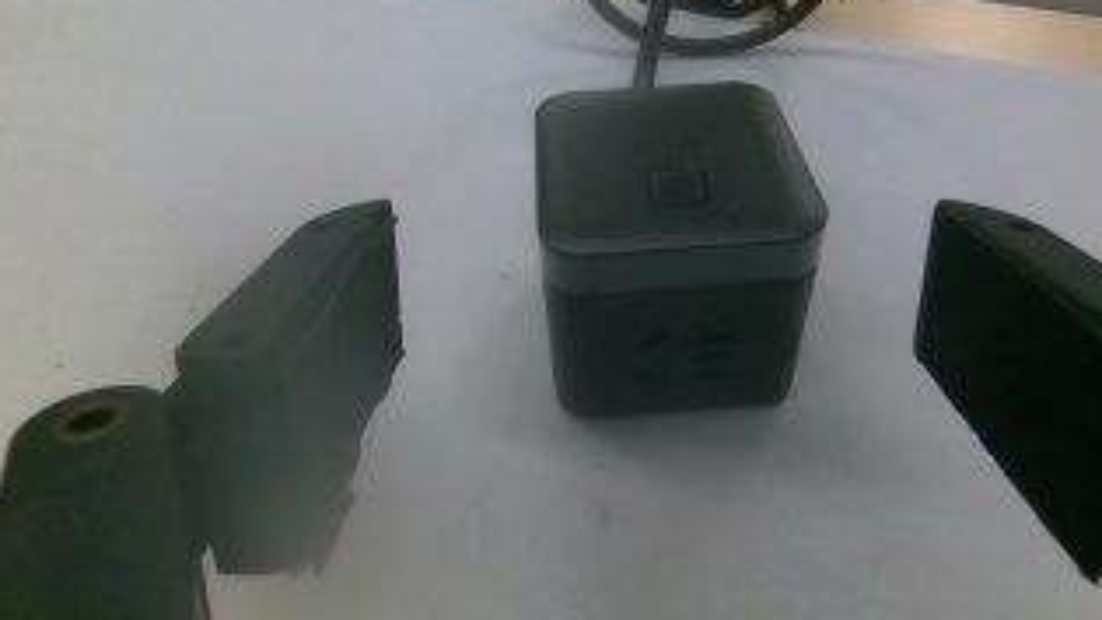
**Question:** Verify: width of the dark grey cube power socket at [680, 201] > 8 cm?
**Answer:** No.

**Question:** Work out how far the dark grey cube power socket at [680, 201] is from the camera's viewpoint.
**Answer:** Around 15.7 cm.

